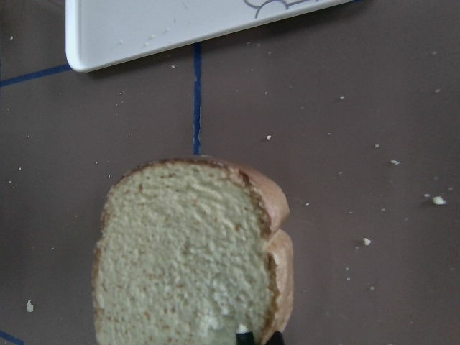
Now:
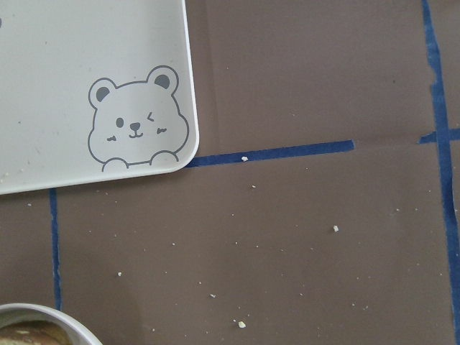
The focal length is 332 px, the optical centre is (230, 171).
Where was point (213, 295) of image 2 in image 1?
[395, 162]
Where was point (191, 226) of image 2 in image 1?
[370, 73]
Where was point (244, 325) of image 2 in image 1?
[442, 202]
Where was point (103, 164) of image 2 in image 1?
[257, 9]
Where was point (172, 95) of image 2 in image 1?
out of view
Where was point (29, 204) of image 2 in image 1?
[173, 66]
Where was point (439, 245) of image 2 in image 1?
out of view
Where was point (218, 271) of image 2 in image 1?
[406, 129]
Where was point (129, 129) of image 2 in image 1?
out of view
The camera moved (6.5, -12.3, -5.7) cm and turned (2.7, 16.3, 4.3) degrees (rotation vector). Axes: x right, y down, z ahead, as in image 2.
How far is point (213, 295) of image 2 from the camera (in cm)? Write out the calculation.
In image 1: (395, 162)
Lens distortion: small
Corrected for the turn = (395, 162) rotated by (-2.7, -16.3, -4.3) degrees = (289, 170)
Parallax in y = 170 - 295 = -125 px
Pixels from centre = 170 - 171 = -1 px
Depth = (focal length * move down - pixels from centre * move ahead) / parallax = (332 * (-12.3) - (-1) * (-5.7)) / (-125) = (-4083.6 - 5.7) / (-125) = -4089.3 / (-125) = 32.7 cm
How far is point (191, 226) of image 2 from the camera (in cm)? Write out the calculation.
In image 1: (370, 73)
Lens distortion: small
Corrected for the turn = (370, 73) rotated by (-2.7, -16.3, -4.3) degrees = (261, 90)
Parallax in y = 90 - 226 = -136 px
Pixels from centre = 90 - 171 = -81 px
Depth = (focal length * move down - pixels from centre * move ahead) / parallax = (332 * (-12.3) - (-81) * (-5.7)) / (-136) = (-4083.6 - 461.7) / (-136) = -4545.3 / (-136) = 33.4 cm
